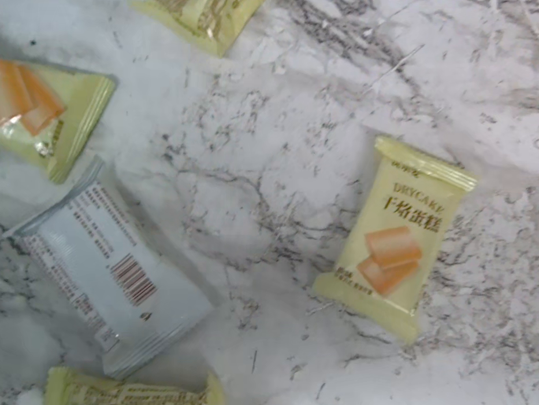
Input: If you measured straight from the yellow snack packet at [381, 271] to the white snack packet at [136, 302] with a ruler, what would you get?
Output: I get 11.3 cm.
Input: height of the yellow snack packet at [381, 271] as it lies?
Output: It's 1.6 cm tall.
